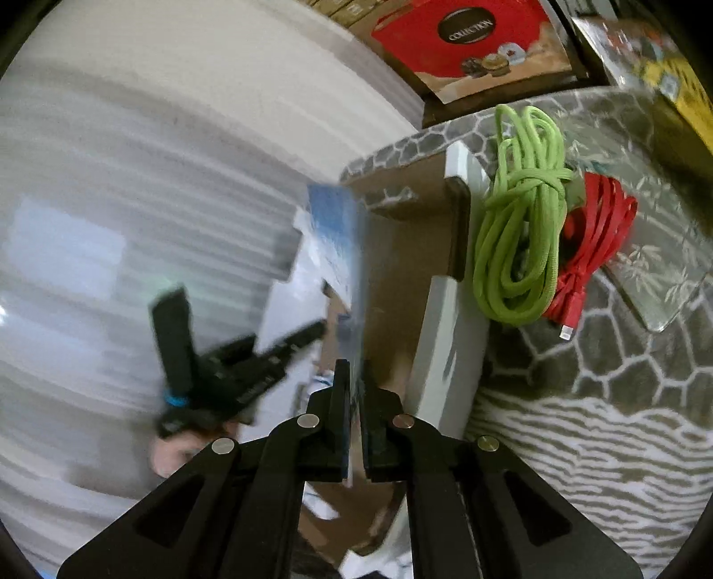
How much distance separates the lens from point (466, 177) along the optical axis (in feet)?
0.397

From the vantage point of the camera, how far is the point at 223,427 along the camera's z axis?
221 mm

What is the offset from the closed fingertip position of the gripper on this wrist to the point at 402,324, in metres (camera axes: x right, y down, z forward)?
(0.039, -0.014, 0.073)

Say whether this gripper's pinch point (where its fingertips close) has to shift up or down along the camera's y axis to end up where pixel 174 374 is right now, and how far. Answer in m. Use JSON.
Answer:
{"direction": "down", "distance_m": 0.025}

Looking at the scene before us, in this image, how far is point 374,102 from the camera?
409 mm

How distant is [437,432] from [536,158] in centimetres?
13.2

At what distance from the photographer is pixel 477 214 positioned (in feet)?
0.417

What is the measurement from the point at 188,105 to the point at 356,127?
0.912 ft

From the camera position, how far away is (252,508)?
0.044 m

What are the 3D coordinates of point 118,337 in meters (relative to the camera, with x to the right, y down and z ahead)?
(-0.393, 0.071, 0.339)

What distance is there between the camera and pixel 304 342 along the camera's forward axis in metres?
0.256

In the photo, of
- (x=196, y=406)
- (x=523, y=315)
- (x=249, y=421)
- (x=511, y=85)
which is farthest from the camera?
(x=511, y=85)

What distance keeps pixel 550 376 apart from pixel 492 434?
4.6 centimetres

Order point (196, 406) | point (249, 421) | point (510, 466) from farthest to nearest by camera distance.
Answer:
point (249, 421)
point (196, 406)
point (510, 466)

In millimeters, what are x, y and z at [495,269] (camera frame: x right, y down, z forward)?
(64, -11, 108)

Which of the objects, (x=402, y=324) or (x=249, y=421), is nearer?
(x=402, y=324)

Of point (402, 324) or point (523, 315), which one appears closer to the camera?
point (523, 315)

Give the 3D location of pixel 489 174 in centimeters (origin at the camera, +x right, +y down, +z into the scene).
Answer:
(10.5, -9.1, 17.4)

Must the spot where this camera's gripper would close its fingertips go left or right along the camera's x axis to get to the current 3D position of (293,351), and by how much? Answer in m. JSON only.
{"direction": "left", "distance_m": 0.052}

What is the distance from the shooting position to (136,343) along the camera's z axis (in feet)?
1.190

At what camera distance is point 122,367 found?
0.344m

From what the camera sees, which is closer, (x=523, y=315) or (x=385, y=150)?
(x=523, y=315)

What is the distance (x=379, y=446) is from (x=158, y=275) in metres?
0.453

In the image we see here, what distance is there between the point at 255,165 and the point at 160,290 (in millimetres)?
260

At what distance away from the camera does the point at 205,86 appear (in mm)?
249

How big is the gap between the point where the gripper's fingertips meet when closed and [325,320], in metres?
0.155

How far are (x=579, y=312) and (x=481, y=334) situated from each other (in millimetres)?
57
